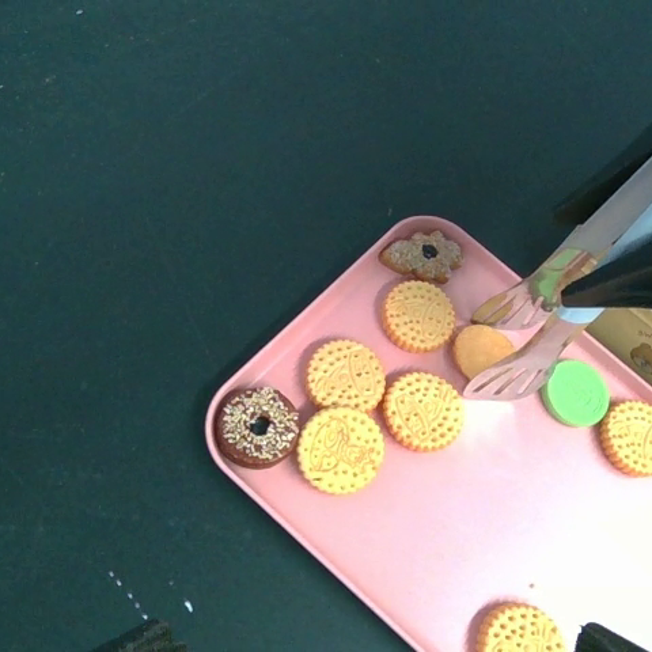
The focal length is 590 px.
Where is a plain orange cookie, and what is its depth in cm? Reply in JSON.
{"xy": [519, 628], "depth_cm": 30.6}
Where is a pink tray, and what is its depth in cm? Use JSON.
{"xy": [499, 519], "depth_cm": 33.7}
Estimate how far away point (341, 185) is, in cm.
41.2
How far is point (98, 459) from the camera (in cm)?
30.9
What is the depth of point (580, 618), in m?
0.325
